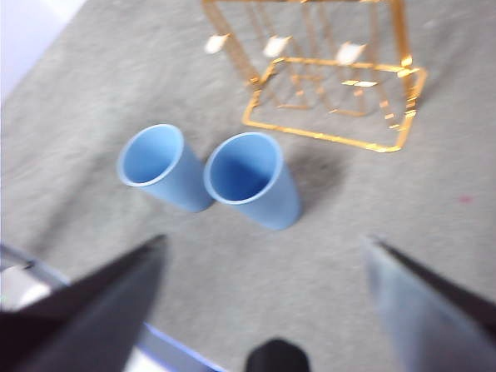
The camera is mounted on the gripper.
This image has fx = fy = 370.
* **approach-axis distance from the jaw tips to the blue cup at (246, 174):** 29.6 centimeters
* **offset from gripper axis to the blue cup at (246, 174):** left 3.0 centimeters; down 9.1 centimeters
